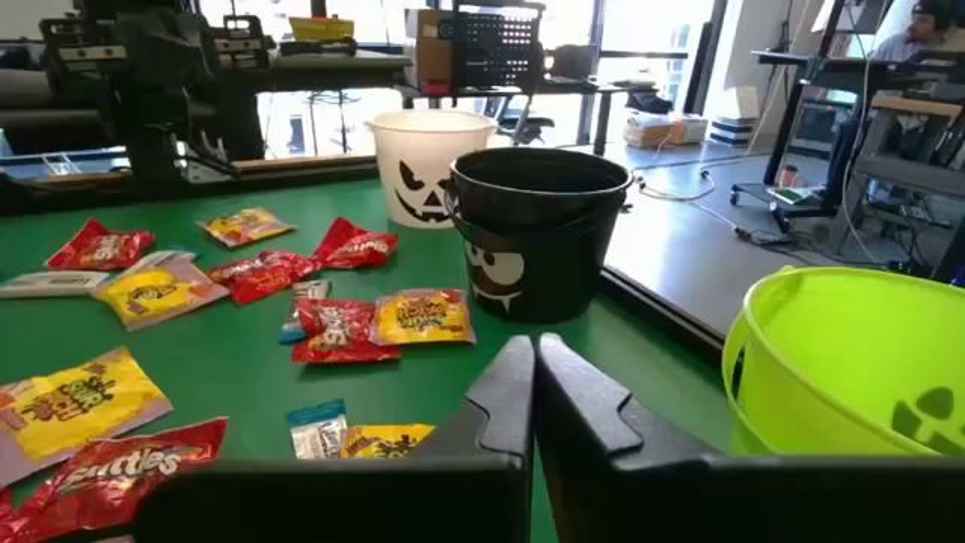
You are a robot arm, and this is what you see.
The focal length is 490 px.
What is the depth gap between the gripper fingertips and the green bucket at (846, 346), along the approach direction only? -> 13.3 centimeters
Is the gap between the fingertips and the black bucket at (517, 174) smaller than 90 centimeters? True or false? -> true
With respect to the gripper, is the green bucket at (846, 346) located on the left or on the right? -> right
By how much should the gripper move forward to bring its tips level with the red squarish packet at (353, 248)? -> 37.3 centimeters
How far should you strafe to line up with the red squarish packet at (353, 248)? -> left 15.0 centimeters
